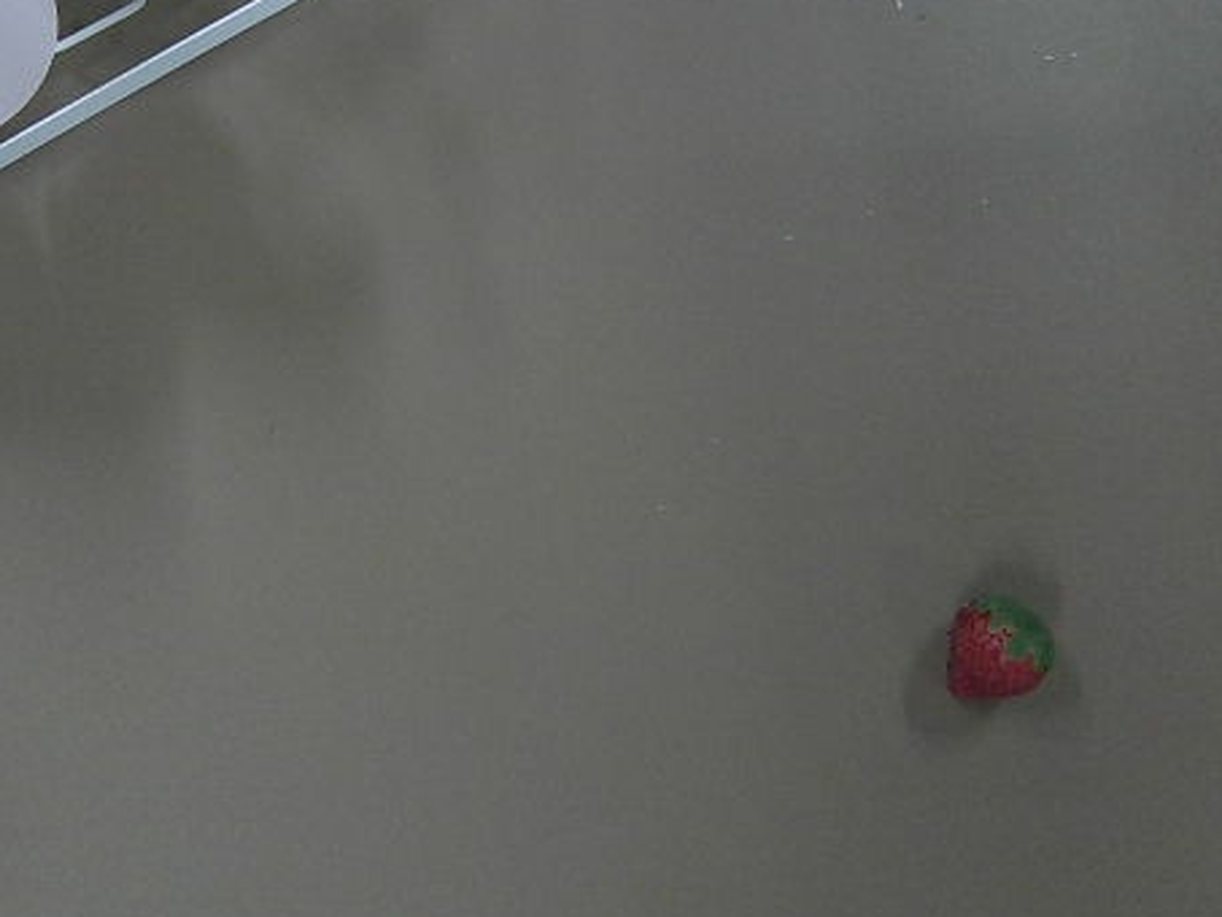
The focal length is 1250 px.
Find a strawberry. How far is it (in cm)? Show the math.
Location: (1002, 645)
Opposite edges: (1000, 597), (1000, 697)
Size in pixels = 697 − 597 = 100 px
Actual size ≈ 3.1 cm
Depth = focal length × actual size / size in pixels = 1250 × 3.1 / 100 = 38.8 cm
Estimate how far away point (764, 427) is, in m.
0.443
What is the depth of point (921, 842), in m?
0.412
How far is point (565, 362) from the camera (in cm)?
44.8
